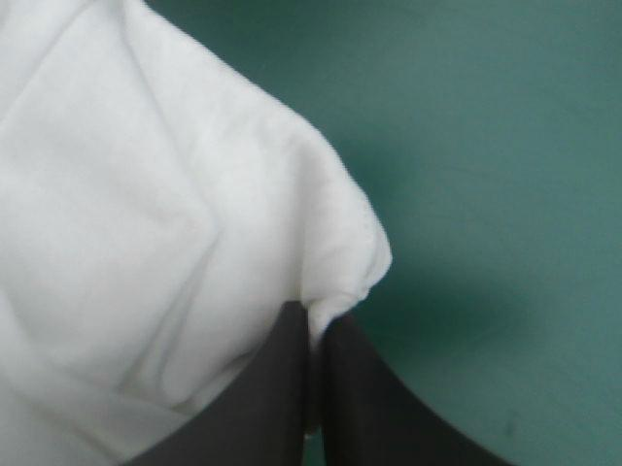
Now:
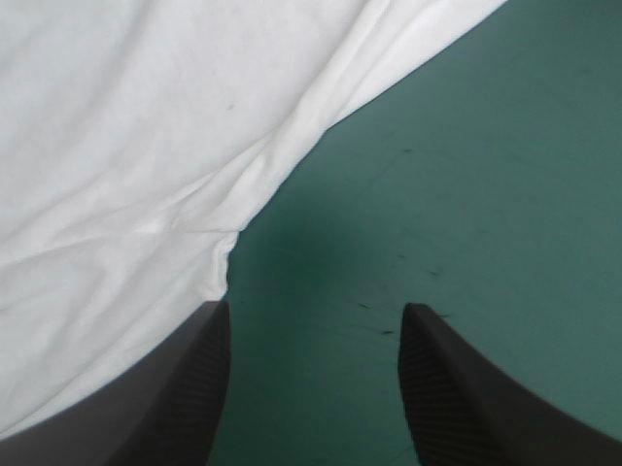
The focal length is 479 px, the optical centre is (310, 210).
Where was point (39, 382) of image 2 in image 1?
out of view
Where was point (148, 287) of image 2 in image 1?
out of view
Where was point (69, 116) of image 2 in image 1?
out of view
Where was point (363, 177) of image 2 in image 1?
out of view
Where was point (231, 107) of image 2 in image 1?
out of view
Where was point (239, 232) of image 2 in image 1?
out of view
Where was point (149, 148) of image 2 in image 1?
out of view
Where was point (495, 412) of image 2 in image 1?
on the gripper
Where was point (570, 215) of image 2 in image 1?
out of view
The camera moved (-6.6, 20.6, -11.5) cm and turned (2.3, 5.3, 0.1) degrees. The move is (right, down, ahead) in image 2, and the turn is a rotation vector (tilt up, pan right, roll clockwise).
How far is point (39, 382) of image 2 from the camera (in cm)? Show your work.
Same point in image 1: out of view, so can't triangulate
Depth: about 25.2 cm
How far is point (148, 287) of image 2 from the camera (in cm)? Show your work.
Same point in image 1: out of view, so can't triangulate
Depth: about 25.4 cm
